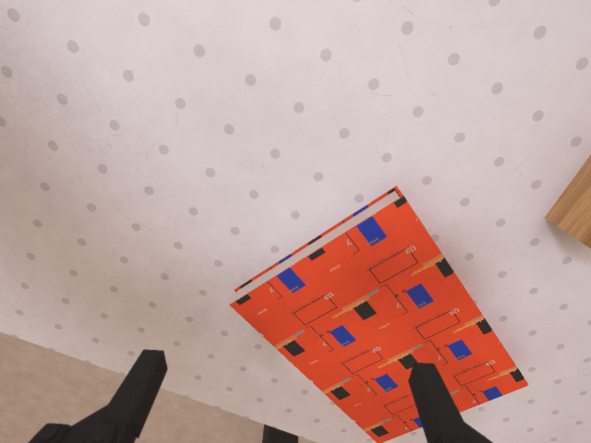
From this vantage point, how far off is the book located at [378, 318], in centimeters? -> The camera is separated from the book located at [378, 318] by 24.4 cm.
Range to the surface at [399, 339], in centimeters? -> From the lens, the surface at [399, 339] is about 25.2 cm away.
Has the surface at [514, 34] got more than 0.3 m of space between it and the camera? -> no
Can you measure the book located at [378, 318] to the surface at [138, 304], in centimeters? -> distance from the book located at [378, 318] to the surface at [138, 304] is roughly 19.1 cm
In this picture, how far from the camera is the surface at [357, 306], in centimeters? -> The distance between the lens and the surface at [357, 306] is 23.9 cm.
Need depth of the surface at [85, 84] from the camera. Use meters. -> The surface at [85, 84] is at a depth of 0.193 m.
